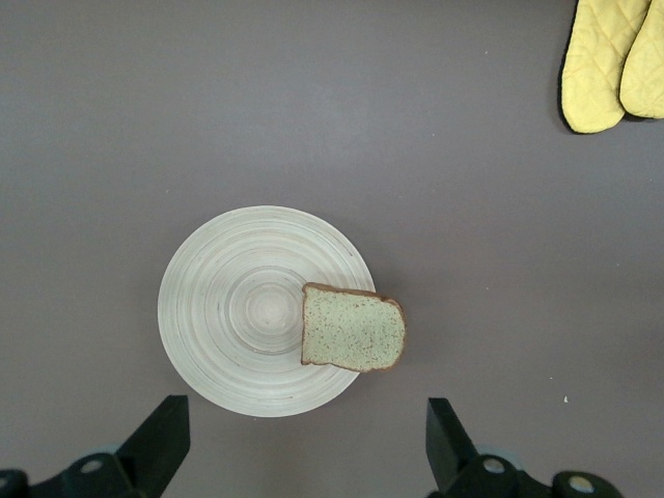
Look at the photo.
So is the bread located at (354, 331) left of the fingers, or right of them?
That's right.

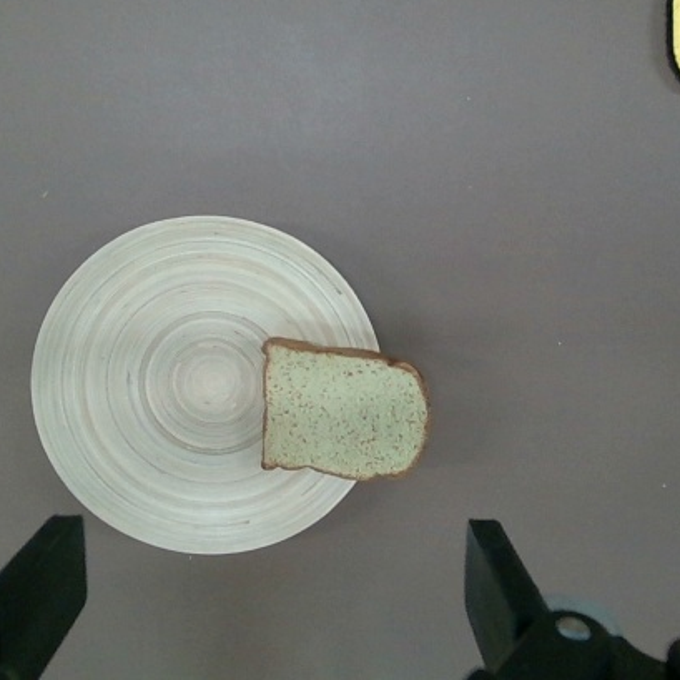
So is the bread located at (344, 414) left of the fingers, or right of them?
That's right.

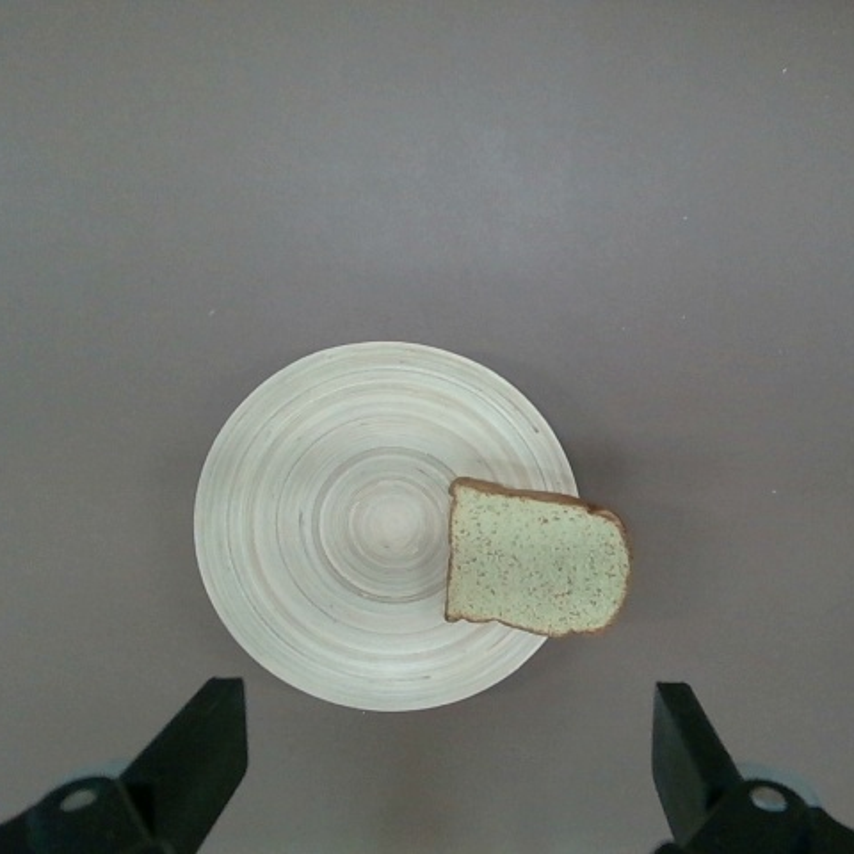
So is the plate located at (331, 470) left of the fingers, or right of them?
That's left.

